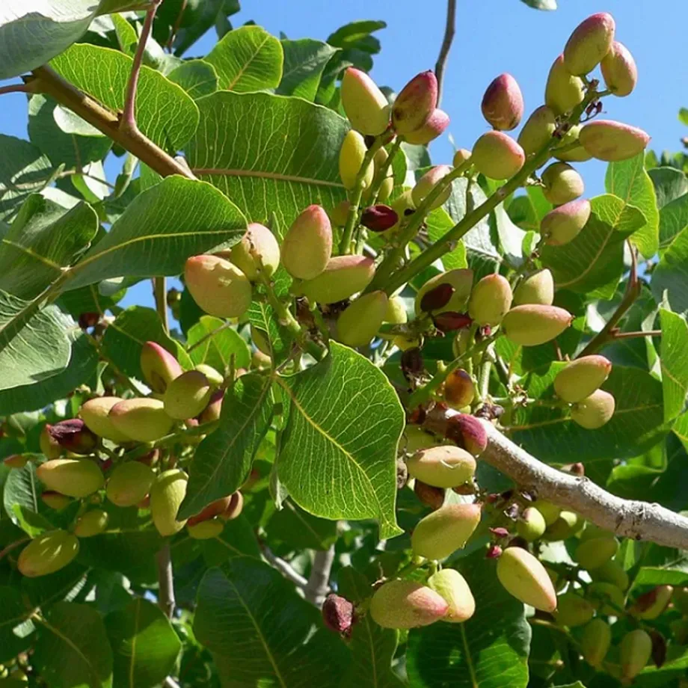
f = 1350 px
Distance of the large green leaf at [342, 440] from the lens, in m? 0.353 m
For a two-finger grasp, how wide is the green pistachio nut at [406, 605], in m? 0.013 m
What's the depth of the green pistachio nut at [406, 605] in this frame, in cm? 36.4 cm
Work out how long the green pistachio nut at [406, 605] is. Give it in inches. 0.8 in
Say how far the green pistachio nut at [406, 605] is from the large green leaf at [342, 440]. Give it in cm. 5.0 cm
